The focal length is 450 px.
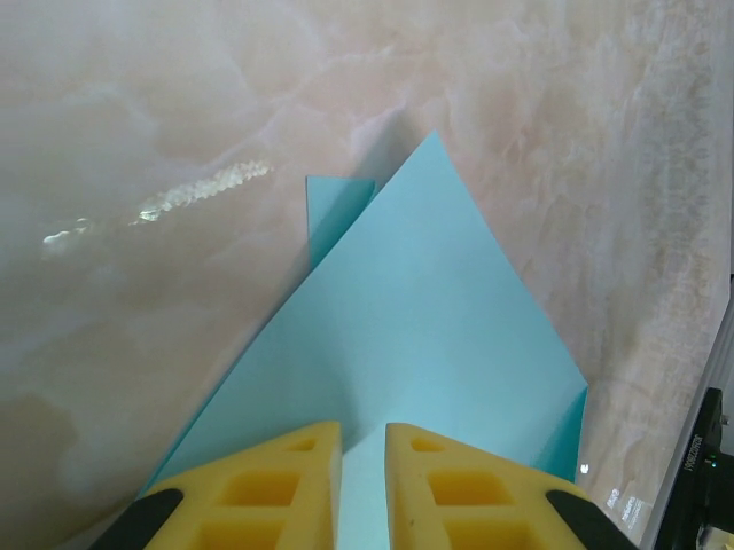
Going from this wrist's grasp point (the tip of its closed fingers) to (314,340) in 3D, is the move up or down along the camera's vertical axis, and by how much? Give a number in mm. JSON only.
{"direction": "up", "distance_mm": 21}

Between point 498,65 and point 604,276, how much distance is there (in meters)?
0.125

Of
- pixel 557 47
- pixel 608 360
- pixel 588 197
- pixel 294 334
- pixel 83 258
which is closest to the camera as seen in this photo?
pixel 83 258

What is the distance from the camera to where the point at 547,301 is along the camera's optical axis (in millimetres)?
171

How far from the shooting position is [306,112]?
8.9 cm

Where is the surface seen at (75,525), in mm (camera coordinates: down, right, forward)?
(36, -42, 66)

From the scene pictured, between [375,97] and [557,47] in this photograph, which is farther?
[557,47]

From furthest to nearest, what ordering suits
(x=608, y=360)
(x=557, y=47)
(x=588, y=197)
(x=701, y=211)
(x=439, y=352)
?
(x=701, y=211), (x=608, y=360), (x=588, y=197), (x=557, y=47), (x=439, y=352)

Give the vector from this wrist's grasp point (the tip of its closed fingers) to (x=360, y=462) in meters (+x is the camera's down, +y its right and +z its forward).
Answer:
(0.009, -0.001, 0.013)

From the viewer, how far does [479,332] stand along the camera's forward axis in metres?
0.138

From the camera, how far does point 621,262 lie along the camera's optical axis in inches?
8.98

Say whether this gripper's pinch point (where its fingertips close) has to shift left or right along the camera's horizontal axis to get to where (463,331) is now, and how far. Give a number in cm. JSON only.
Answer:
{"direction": "right", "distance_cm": 3.0}

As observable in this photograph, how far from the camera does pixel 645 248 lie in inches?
10.14

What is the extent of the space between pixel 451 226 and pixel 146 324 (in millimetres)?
82

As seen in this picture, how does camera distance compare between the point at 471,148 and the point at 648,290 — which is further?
the point at 648,290

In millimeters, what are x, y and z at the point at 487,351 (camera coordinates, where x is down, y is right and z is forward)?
(23, 40, 142)

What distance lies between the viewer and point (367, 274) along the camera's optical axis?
0.337 feet

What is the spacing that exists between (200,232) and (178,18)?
0.034 metres

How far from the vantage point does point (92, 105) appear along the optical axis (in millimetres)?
63

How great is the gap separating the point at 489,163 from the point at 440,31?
0.040m

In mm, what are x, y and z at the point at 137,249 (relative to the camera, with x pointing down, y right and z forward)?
(-5, -34, 69)

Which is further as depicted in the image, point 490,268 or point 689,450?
point 689,450

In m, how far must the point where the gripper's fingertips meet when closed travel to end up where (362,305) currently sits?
0.030

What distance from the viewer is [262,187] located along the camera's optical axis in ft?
0.272

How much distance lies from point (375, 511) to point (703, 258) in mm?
407

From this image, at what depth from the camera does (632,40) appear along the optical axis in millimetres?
218

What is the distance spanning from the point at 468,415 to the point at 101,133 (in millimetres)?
119
